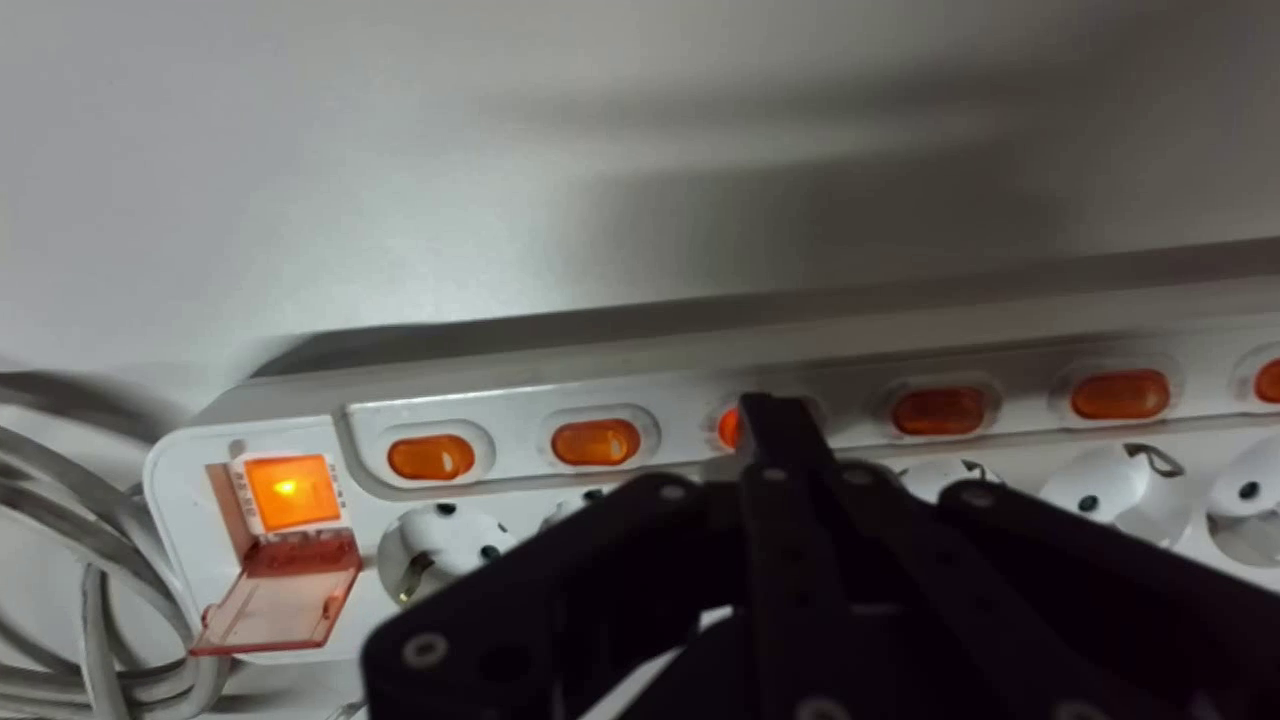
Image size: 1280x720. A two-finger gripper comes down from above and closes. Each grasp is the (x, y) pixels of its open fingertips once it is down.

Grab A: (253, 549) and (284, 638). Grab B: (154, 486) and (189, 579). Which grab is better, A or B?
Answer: A

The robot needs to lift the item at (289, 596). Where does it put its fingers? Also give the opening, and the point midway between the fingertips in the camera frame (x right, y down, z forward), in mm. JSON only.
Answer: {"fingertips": [[279, 534], [312, 653]], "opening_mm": 35, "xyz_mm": [-90, 60, 190]}

